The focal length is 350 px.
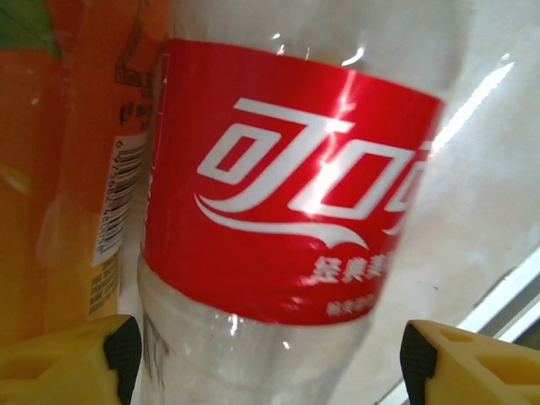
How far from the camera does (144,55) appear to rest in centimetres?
7.3

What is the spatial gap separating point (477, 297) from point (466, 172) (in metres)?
0.050

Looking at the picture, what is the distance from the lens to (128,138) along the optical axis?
3.07 inches

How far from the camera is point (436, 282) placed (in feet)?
0.428

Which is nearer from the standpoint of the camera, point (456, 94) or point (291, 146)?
point (291, 146)

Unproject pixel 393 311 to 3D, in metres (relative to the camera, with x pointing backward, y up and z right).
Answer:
(-0.134, -0.042, 0.047)

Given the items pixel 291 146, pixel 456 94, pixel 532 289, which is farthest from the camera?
pixel 532 289

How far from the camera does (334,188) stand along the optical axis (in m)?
0.063

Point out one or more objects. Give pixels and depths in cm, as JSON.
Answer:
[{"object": "red-labelled cola bottle", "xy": [283, 195], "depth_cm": 6.3}, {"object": "orange-labelled bottle", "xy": [69, 168], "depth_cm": 6.9}]

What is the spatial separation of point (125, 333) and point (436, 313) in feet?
0.366

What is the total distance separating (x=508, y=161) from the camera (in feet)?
0.386

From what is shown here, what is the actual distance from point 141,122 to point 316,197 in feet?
0.149

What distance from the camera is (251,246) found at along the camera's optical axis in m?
0.065

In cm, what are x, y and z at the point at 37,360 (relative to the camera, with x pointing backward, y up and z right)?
(-7.0, -3.2, -4.8)

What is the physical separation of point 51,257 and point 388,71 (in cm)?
10.3

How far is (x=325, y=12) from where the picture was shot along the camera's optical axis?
0.104 meters

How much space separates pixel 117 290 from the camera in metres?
0.102

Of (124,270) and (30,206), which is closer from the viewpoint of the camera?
(30,206)
